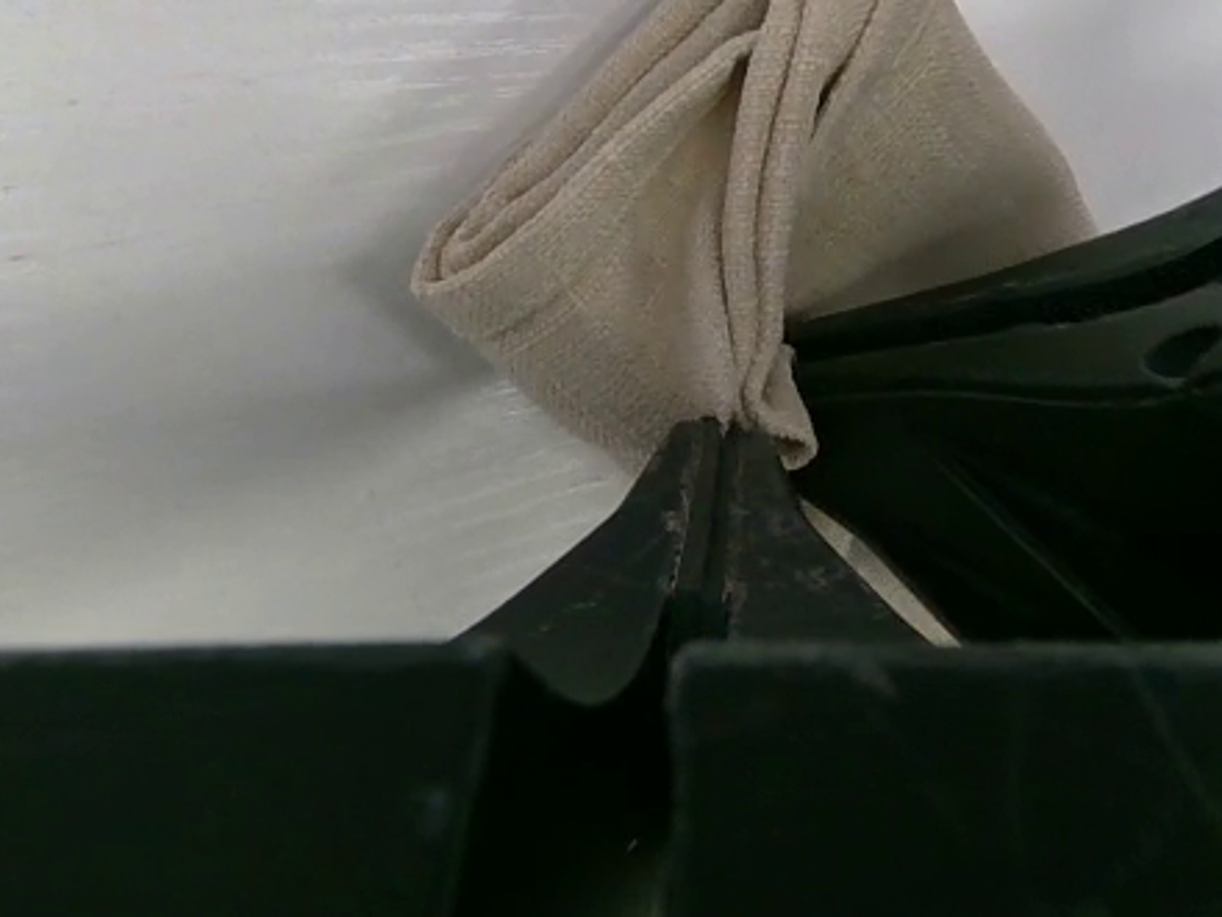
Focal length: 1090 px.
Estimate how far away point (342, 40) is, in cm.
14.1
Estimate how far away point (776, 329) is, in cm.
14.4
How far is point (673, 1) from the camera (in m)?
0.159
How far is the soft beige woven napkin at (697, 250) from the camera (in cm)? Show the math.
Actual size: about 8.2 cm
Opposite edges: (526, 390), (968, 31)
Size in the image = sqrt((968 - 526)^2 + (390 - 31)^2) = 569 px
Distance from the camera = focal length * actual size / size in the image = 1090 * 8.2 / 569 = 15.7 cm
